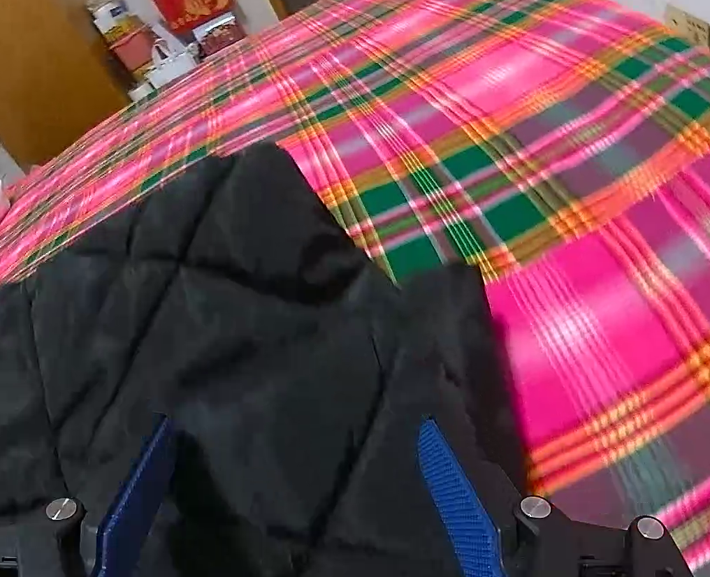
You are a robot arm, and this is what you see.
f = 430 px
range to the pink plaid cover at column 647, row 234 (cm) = 23.1
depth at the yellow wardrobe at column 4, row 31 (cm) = 134.5
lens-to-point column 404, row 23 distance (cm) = 58.0
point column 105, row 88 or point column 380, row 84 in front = point column 380, row 84
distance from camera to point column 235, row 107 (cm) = 62.1
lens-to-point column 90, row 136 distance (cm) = 96.3
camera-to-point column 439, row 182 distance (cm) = 33.5
